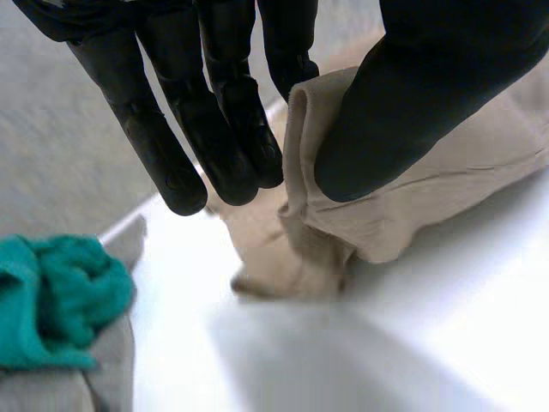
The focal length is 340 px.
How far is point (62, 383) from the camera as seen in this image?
23.2 centimetres

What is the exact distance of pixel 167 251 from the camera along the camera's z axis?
412mm

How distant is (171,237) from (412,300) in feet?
1.03

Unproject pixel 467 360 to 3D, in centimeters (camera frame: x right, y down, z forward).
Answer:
(10.7, 8.4, 18.5)

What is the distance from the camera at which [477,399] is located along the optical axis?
17.0 cm

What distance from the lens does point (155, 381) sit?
256 mm

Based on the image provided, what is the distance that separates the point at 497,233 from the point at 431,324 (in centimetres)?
9.0

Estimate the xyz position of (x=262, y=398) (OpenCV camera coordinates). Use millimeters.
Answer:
(-9, 122, 215)

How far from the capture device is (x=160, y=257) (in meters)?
0.41

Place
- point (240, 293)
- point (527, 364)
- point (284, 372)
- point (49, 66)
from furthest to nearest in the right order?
point (49, 66)
point (240, 293)
point (284, 372)
point (527, 364)

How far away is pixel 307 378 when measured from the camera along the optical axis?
21.4cm

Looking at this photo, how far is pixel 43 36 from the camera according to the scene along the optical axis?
520 millimetres

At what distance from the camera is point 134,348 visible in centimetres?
29.3

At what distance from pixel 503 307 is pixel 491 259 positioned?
39 mm

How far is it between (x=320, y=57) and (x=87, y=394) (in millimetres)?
760

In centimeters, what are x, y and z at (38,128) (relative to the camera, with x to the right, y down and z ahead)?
(-38.3, -13.0, 53.9)

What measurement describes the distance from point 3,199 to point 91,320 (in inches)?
15.14

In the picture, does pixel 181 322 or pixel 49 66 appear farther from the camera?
pixel 49 66

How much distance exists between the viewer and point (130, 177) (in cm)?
62.5

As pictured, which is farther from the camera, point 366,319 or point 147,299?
point 147,299

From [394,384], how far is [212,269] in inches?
7.94

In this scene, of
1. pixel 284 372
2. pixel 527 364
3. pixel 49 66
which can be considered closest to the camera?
pixel 527 364
